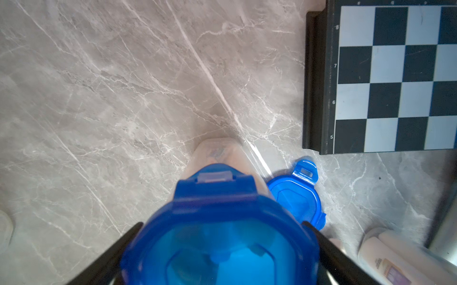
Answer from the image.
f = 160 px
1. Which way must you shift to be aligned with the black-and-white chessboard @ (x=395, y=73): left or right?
right
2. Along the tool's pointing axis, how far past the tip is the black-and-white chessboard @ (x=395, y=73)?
approximately 12 cm
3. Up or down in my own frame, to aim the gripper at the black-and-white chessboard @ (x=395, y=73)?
up
